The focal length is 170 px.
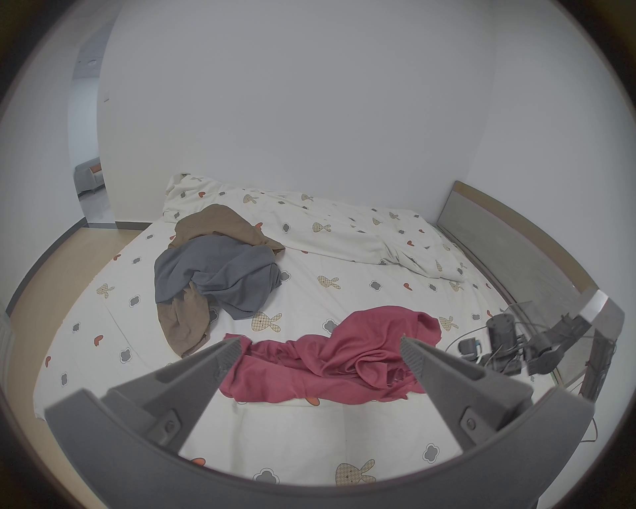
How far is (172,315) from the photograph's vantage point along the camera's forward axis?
352mm

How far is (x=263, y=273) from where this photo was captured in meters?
0.445

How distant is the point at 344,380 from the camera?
0.930 ft

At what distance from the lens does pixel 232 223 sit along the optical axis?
49.7cm

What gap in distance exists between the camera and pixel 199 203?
2.516 feet

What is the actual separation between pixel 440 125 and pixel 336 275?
1265 mm

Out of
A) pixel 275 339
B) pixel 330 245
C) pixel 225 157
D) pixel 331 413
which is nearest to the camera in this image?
pixel 331 413

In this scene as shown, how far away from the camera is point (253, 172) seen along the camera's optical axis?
97.1 cm

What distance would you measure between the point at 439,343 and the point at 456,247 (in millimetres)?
935

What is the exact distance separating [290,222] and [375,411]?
2.424 ft

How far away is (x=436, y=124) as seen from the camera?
0.844 m

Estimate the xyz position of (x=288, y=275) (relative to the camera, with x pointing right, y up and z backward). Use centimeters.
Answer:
(-10.2, -6.6, -58.6)

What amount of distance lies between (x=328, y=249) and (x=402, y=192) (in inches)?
32.50

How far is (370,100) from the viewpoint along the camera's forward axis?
2.534ft

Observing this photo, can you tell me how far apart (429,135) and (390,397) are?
141.7cm

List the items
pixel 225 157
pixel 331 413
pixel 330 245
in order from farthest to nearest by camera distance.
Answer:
pixel 225 157 → pixel 330 245 → pixel 331 413

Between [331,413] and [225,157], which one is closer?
[331,413]

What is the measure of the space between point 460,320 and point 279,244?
771 millimetres

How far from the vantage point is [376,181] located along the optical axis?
1.070 metres

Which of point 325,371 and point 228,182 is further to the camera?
point 228,182

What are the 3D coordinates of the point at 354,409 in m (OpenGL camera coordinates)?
(0.079, -0.327, -0.285)

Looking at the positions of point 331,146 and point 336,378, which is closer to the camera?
point 336,378

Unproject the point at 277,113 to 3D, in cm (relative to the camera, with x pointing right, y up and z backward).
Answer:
(-22.9, 80.7, -79.0)
